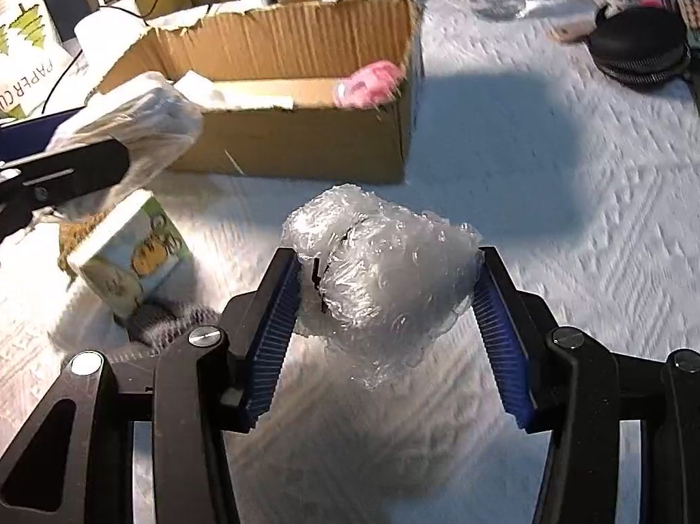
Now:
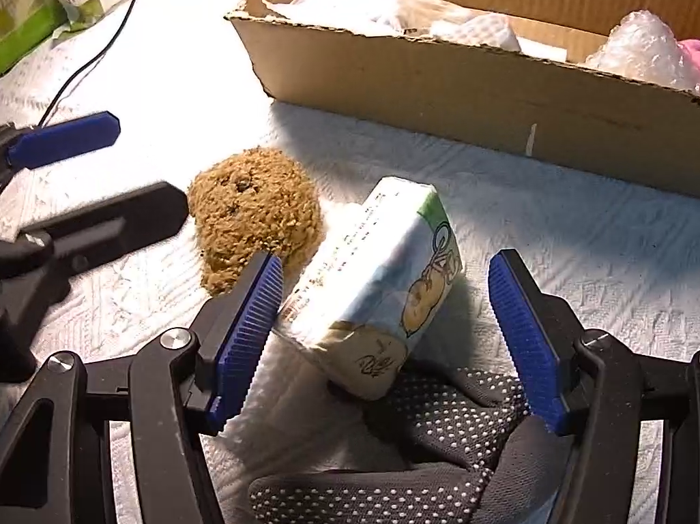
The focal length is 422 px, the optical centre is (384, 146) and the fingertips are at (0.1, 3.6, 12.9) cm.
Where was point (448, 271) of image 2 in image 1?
[169, 245]
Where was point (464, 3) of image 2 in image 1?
[239, 77]
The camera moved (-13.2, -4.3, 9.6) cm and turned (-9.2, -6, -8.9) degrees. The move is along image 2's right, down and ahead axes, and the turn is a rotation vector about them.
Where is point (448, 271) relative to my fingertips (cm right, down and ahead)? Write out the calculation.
Match in image 1: (169, 245)
Lens distortion: too large to triangulate
Estimated depth: about 14.3 cm
Right of the camera: about 2.3 cm
Down from the camera: about 4.4 cm
From the fingertips = (right, down, depth) - fingertips = (2.3, 4.4, 14.3) - (0.1, 3.6, 12.9) = (2.2, 0.8, 1.4) cm
Would closing now pinch that exact spot? maybe
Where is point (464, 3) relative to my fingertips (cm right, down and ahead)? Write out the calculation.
Match in image 1: (239, 77)
Lens distortion: too large to triangulate
Estimated depth: about 26.5 cm
Right of the camera: about 5.4 cm
Down from the camera: about -9.5 cm
From the fingertips = (right, down, depth) - fingertips = (5.4, -9.5, 26.5) - (0.1, 3.6, 12.9) = (5.3, -13.1, 13.6) cm
Would closing now pinch that exact spot? no
